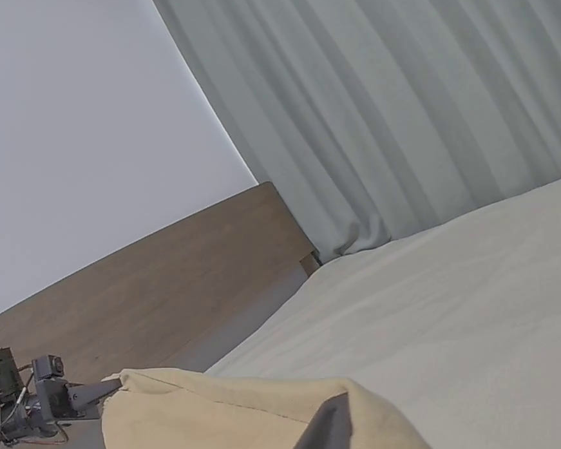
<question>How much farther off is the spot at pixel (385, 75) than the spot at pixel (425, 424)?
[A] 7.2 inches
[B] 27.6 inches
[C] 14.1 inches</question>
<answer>[B]</answer>
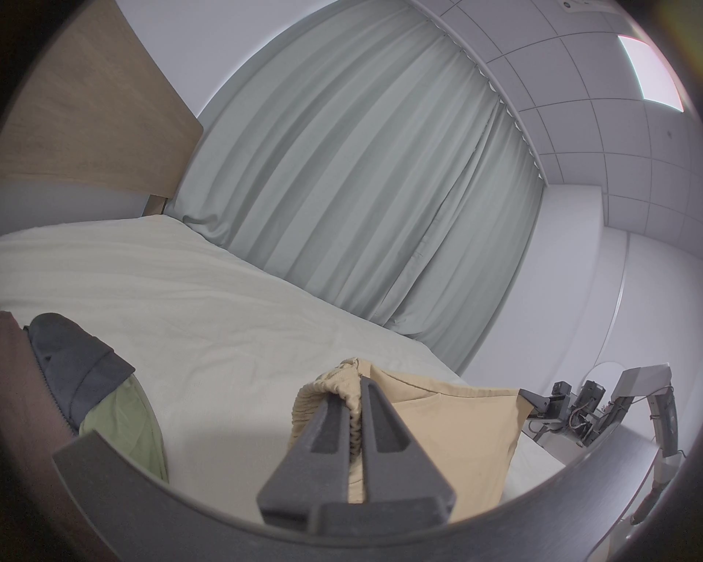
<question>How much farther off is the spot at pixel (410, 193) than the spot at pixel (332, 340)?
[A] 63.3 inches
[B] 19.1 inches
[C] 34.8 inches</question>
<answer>[B]</answer>
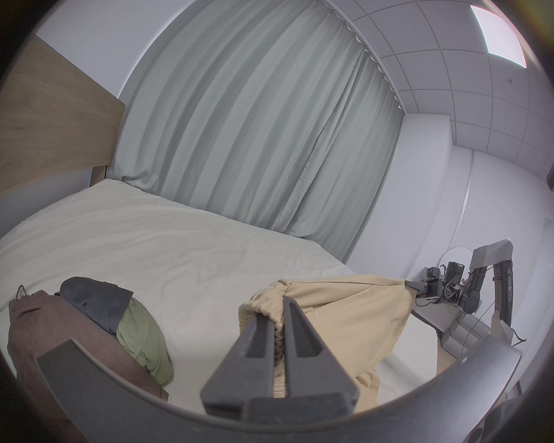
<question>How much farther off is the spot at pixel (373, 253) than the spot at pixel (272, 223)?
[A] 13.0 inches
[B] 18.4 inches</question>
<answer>[B]</answer>
